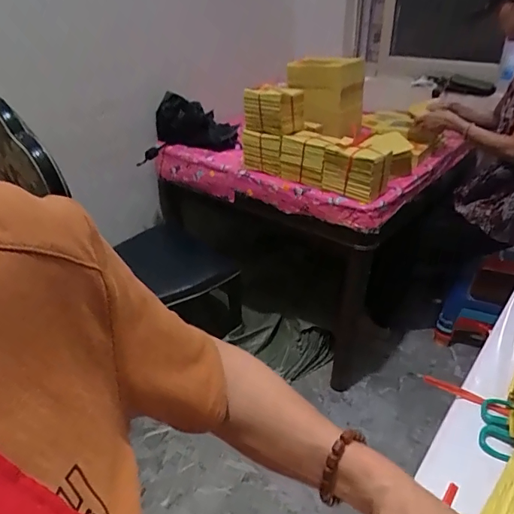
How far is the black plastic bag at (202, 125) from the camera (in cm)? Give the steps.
Edge pixels: (155, 112), (236, 143)
Physical size ≈ 34.6 cm
Size in the image = sqrt((236 - 155)^2 + (143 - 112)^2) = 87 px
Focal length ≈ 440 px
Distance = focal length * physical size / size in the image = 440 * 34.6 / 87 = 175.0 cm
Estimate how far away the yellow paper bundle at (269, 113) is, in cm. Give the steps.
Edge pixels: (243, 110), (303, 110)
Physical size ≈ 19.0 cm
Size in the image = 303 - 243 = 60 px
Distance = focal length * physical size / size in the image = 440 * 19.0 / 60 = 139.3 cm
